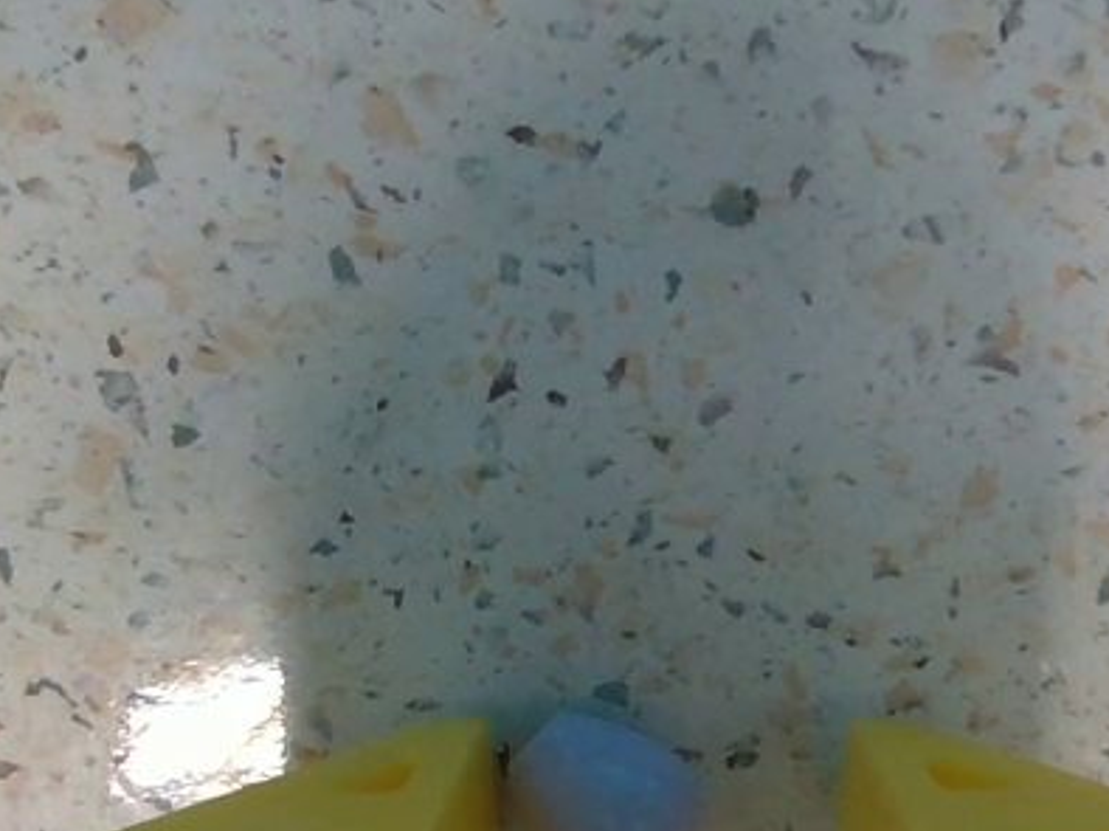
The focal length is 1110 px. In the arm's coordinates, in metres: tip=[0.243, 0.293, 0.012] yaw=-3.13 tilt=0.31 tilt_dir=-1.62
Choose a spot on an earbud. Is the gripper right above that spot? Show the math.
Earbud: at (606, 801)
Going straight down, the gripper lands at: (667, 778)
Error right in the picture ≈ -0.005 m
Error up in the picture ≈ 0.002 m
Picture right, in the arm's axes = (cos(yaw), sin(yaw)) = (cos(-3.13), sin(-3.13)) = (-1.000, -0.012)
Picture up, in the arm's axes = (-sin(yaw), cos(yaw)) = (0.012, -1.000)
Move = error right × picture right + error up × picture up = -0.005 × (-1.000, -0.012) + 0.002 × (0.012, -1.000) = (0.005, -0.002) m
New position = tip + move = (0.243, 0.293) + (0.005, -0.002) = (0.248, 0.291) m
Distance to move = √(0.005² + (-0.002)²) = 0.005 m
Lined up (within 0.02 m)? 0.005 < 0.02, so yes
